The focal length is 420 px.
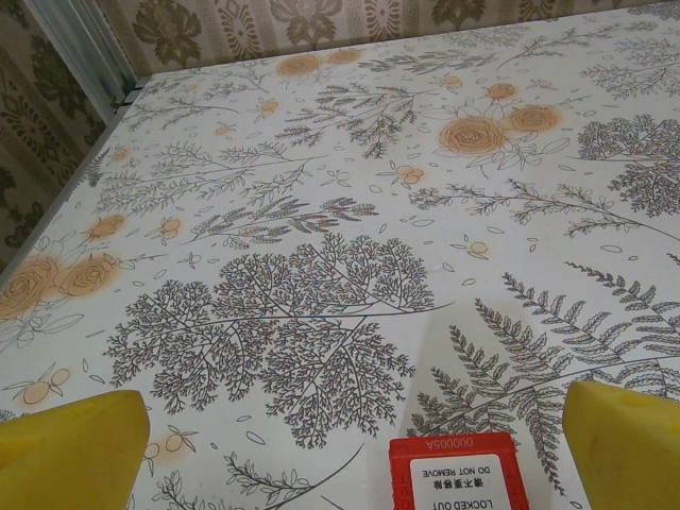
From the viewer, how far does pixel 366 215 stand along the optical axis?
0.228m

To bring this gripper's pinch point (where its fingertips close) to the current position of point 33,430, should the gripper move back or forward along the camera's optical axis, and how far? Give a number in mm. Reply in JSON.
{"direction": "back", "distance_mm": 20}

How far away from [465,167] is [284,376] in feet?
0.512

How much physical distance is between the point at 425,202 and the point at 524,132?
8.6cm

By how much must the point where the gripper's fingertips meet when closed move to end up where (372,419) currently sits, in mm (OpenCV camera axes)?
(9, 28, 63)

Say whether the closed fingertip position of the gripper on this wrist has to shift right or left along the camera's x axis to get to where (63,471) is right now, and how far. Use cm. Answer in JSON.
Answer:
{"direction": "left", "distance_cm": 4.9}

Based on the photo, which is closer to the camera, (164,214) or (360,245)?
(360,245)

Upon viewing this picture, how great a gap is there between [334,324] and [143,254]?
0.124 meters

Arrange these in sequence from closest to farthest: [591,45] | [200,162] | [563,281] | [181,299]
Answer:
[563,281] → [181,299] → [200,162] → [591,45]

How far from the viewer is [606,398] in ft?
0.262

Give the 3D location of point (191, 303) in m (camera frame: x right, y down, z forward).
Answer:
(-0.076, 0.024, 0.207)

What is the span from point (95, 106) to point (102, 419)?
0.448m

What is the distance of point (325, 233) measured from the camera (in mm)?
224

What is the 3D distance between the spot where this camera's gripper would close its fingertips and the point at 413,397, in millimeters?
74

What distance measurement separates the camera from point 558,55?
1.006ft

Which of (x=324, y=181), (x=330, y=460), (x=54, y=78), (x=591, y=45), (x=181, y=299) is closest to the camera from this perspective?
(x=330, y=460)

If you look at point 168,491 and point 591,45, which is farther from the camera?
point 591,45

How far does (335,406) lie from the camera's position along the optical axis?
0.533 feet

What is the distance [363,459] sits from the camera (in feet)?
0.486

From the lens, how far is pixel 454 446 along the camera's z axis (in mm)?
128

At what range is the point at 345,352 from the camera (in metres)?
0.177

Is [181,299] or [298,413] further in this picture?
[181,299]

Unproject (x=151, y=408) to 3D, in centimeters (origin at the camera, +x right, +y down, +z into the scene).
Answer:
(-8.1, 6.4, 17.3)

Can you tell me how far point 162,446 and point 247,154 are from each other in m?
0.190

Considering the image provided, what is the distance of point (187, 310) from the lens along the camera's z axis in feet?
0.670

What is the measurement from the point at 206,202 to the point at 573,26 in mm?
322

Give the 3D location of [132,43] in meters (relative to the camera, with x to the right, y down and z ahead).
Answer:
(-0.217, -0.219, 0.421)
